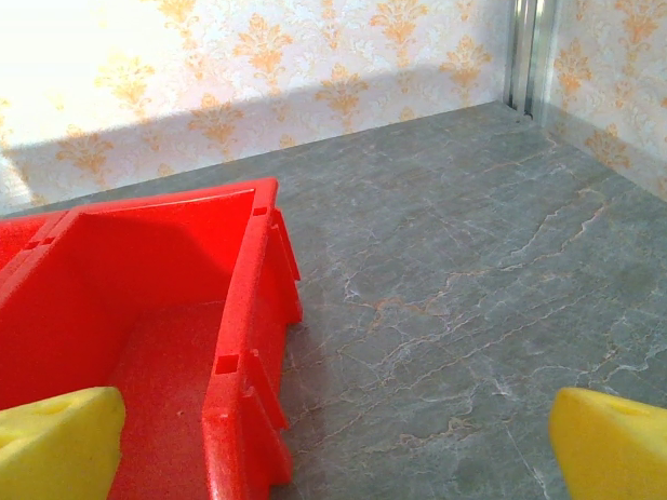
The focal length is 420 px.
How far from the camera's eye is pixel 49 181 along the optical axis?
18.16 inches

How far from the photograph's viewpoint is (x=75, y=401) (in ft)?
0.267

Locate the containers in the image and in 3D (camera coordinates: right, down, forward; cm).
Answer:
(252, 308), at (-2.9, 2.1, 15.3)

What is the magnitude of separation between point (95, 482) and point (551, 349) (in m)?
0.198

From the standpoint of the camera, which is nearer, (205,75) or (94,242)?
(94,242)

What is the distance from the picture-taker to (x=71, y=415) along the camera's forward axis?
0.077 metres

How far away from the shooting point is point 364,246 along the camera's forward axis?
296 millimetres

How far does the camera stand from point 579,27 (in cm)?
39.5

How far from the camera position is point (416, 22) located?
17.31 inches

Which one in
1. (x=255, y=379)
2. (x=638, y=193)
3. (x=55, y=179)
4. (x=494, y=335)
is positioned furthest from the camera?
(x=55, y=179)

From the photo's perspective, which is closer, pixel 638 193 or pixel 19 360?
pixel 19 360

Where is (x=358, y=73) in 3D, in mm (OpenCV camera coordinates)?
(27, -192, 459)

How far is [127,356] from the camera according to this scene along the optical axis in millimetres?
243

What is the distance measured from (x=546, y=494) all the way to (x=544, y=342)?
74 mm

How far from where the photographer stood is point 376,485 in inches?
6.70

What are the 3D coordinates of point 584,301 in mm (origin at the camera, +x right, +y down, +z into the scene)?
(136, 28, 226)

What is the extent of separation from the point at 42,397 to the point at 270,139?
35.5 centimetres

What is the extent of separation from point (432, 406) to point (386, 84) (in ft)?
1.240
